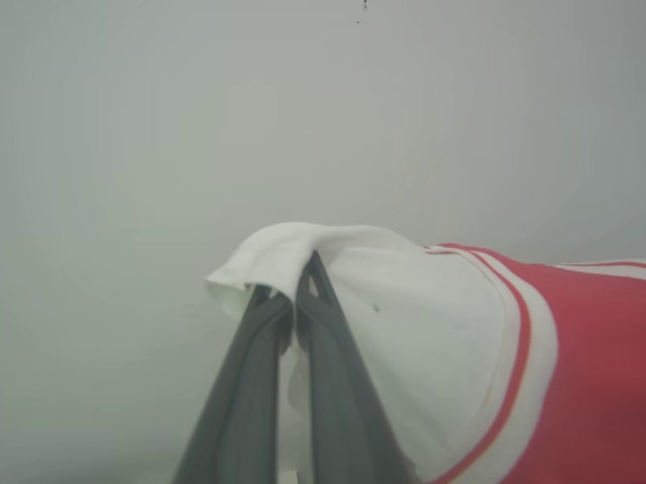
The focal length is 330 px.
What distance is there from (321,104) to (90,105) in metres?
0.262

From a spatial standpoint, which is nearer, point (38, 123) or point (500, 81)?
point (38, 123)

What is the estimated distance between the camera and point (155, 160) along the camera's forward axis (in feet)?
1.225

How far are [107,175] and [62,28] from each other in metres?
0.162

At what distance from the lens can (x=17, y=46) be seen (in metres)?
0.314

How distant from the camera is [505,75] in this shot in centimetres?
42.5

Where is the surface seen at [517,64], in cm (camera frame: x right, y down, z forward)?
(25.3, -23.1, 42.5)

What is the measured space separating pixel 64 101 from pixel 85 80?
3.4cm

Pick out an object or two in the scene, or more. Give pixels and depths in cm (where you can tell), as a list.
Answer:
- pale wall (79, 134): 34.7 cm
- garment (414, 322)

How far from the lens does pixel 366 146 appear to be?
0.420 m

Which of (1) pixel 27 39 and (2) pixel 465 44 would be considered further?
(2) pixel 465 44

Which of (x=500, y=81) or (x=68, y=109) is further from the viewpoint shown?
(x=500, y=81)

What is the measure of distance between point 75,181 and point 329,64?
0.329 metres

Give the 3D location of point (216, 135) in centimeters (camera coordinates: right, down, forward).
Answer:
(-12.8, -12.7, 38.1)

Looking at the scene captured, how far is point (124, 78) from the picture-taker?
344mm

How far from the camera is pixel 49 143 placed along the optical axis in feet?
1.127

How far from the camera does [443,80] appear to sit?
415 mm

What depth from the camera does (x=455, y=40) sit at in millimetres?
408
